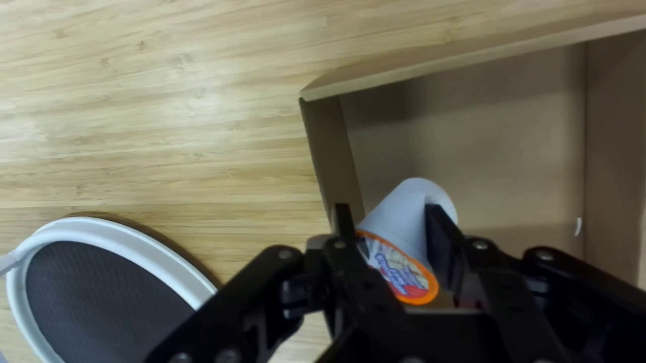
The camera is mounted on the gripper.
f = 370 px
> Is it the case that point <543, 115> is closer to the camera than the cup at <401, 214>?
No.
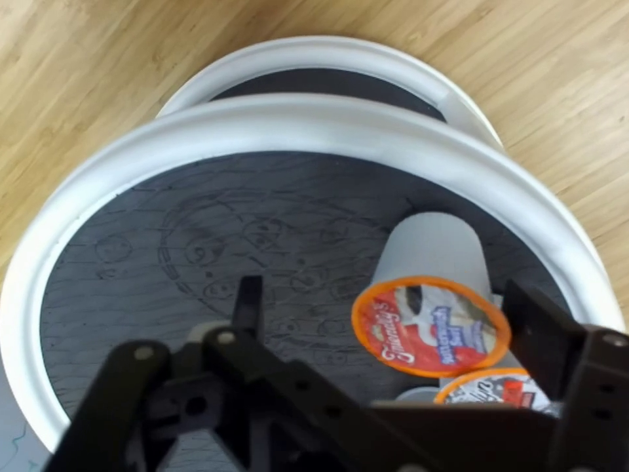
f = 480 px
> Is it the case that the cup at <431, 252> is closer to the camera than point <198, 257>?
Yes.
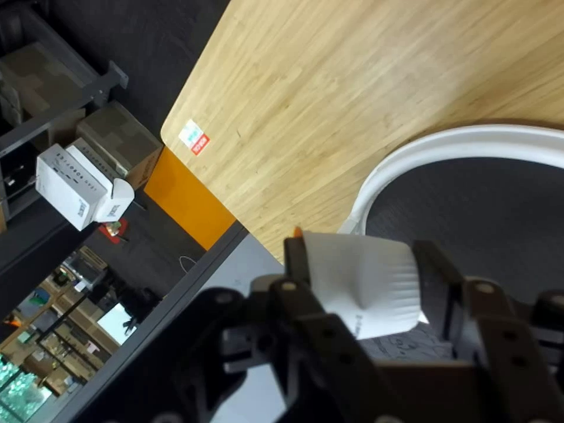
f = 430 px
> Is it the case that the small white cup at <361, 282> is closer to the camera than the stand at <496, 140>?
Yes.
